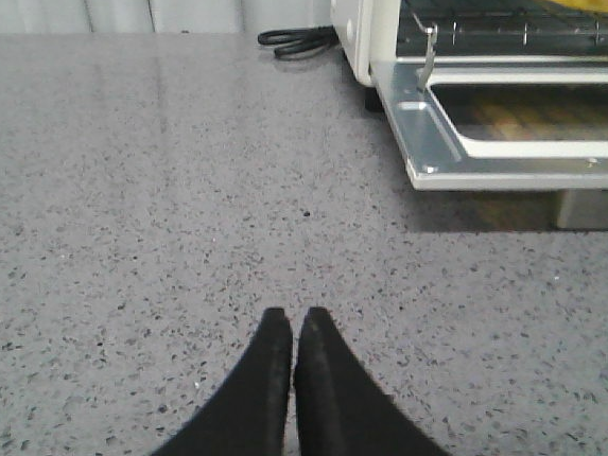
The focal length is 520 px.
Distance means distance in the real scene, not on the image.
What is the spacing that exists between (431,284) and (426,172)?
0.050 metres

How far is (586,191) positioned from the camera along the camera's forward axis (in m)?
0.245

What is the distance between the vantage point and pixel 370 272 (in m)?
0.233

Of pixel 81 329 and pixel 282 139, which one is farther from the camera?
pixel 282 139

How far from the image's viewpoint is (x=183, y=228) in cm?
26.2

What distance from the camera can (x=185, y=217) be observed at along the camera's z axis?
10.63 inches

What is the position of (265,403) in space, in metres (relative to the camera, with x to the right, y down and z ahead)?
(-0.006, 0.025, 0.077)

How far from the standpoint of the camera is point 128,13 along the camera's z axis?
60.3cm

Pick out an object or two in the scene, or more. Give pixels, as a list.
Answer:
- black power cord (293, 42)
- open door (509, 143)

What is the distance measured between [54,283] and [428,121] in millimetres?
201

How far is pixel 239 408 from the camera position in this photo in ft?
0.247

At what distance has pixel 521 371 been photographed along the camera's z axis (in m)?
0.188

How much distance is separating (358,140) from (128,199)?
15.5cm

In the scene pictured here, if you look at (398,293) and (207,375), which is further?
(398,293)

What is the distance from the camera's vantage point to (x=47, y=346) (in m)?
0.197

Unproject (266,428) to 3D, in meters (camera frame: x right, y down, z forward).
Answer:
(-0.005, 0.026, 0.071)

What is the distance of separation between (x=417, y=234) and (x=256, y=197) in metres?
0.090

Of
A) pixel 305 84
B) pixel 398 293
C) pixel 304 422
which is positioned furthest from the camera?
pixel 305 84
